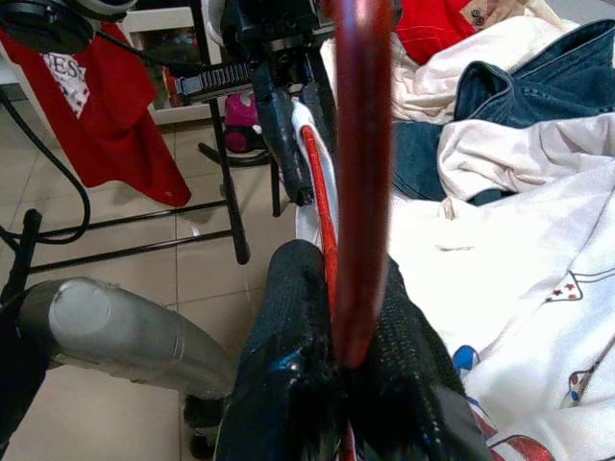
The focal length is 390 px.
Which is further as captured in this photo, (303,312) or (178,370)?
(178,370)

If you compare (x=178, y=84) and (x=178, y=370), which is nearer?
(x=178, y=84)

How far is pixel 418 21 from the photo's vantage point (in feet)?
1.739

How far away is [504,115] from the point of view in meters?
0.411

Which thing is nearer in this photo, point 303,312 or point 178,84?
point 303,312

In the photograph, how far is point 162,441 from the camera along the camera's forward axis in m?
0.874

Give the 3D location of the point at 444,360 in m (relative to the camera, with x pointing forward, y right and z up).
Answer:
(0.063, 0.022, -0.023)

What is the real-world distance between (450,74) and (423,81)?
1.37 inches

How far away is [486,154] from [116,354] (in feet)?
1.458

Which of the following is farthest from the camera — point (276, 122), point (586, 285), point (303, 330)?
point (586, 285)

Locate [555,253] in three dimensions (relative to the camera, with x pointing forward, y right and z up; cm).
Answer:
(28.1, 17.9, -2.4)

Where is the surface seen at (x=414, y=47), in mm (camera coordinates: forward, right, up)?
(536, 144, 241)

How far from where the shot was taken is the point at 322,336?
2.42 inches

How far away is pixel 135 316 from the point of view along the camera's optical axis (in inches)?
16.91

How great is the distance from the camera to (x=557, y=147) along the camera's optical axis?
1.251ft

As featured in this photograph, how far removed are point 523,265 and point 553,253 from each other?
24 mm

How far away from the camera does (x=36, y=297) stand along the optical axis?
15.35 inches

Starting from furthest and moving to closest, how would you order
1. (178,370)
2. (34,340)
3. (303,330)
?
(178,370)
(34,340)
(303,330)

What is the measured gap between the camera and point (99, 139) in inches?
35.04

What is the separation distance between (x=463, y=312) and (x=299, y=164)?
17.4 centimetres

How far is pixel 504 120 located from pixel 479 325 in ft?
0.821

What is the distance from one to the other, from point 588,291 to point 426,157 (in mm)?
210

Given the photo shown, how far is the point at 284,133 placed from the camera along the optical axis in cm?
17.9
